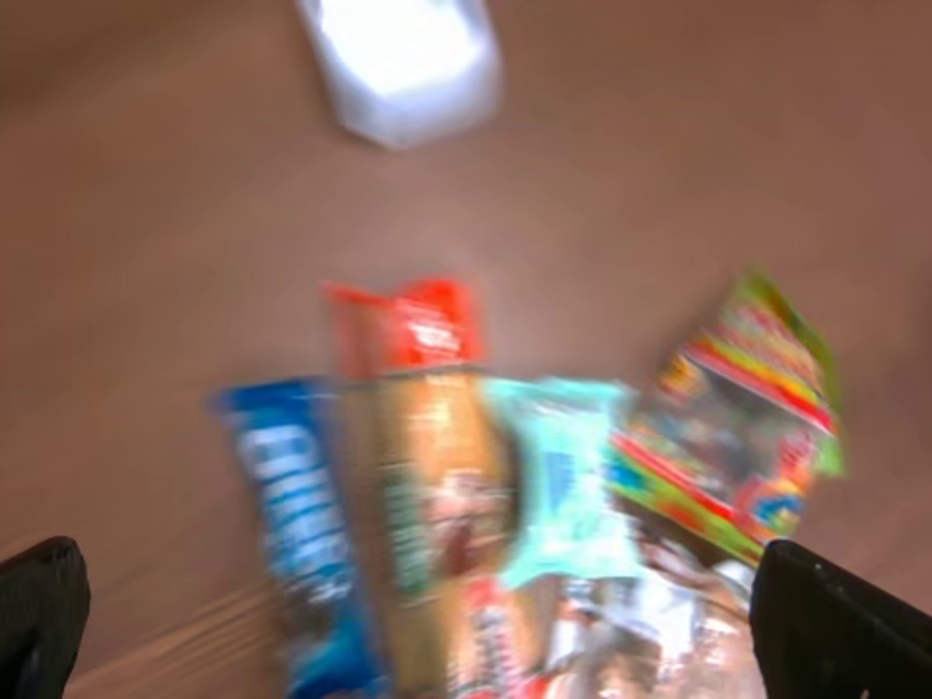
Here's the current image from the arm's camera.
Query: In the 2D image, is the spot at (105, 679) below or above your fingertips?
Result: In the 2D image, the spot at (105, 679) is below the fingertips.
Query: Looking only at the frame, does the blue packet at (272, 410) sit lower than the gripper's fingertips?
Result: No.
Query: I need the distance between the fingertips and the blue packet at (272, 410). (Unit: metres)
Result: Measured from the fingertips, the blue packet at (272, 410) is 0.296 m away.
